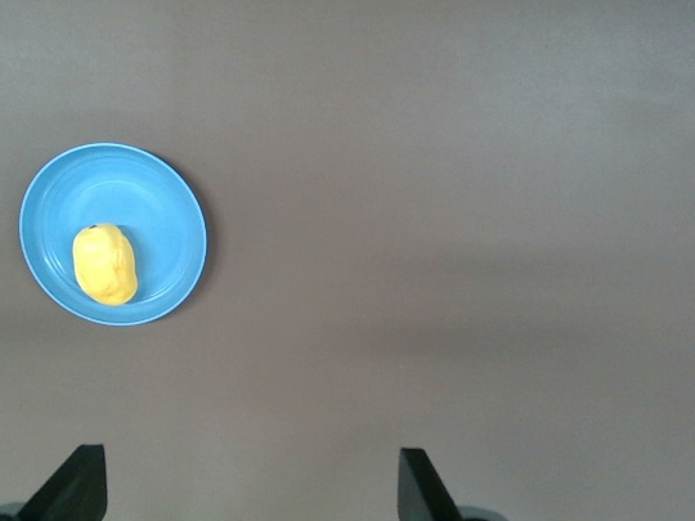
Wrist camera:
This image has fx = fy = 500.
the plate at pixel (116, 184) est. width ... 8 inches
